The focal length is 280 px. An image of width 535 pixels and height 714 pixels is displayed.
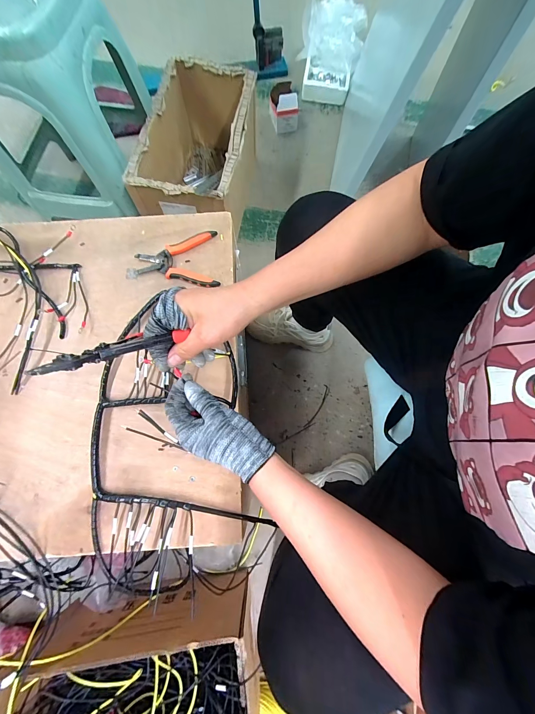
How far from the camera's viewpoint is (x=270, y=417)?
75.6cm

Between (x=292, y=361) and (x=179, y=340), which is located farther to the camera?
(x=292, y=361)

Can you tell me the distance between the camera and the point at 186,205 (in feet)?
2.302

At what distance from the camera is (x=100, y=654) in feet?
1.447

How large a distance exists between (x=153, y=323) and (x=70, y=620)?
632 millimetres

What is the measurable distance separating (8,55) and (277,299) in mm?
696

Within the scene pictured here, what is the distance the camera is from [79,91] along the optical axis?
0.576m

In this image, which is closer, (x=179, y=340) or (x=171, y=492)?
(x=179, y=340)

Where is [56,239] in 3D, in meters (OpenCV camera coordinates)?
(-0.427, -0.237, 0.571)

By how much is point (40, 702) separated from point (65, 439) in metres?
0.457

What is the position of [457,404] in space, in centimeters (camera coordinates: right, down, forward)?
(17.9, 4.5, 26.5)

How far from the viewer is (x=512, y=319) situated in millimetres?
196

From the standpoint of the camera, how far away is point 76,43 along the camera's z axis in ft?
1.821

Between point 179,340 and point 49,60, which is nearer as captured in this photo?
point 179,340

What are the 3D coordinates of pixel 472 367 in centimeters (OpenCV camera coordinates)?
(17.5, 0.9, 24.0)

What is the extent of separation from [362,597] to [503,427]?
0.176 meters

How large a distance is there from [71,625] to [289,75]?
1.872 metres

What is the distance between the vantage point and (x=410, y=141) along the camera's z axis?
1073 millimetres

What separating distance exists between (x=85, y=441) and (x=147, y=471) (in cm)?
11.8

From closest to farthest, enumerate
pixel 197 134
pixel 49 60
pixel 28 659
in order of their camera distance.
pixel 28 659 → pixel 49 60 → pixel 197 134

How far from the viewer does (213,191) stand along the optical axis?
667 millimetres

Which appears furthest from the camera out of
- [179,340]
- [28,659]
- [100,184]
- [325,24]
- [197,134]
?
[325,24]

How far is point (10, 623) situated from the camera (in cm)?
61.8
